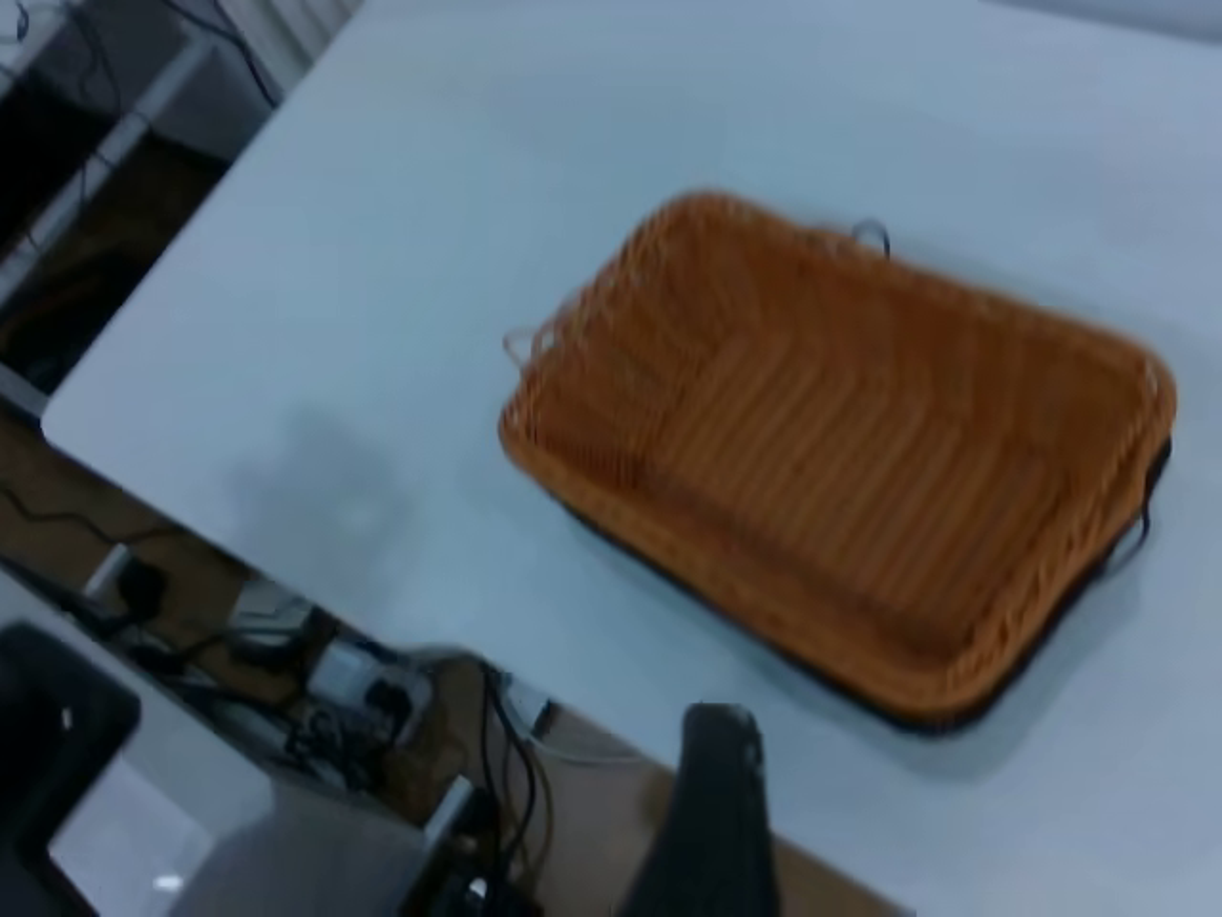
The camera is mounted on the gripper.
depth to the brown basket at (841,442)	65 centimetres
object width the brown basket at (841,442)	20 centimetres
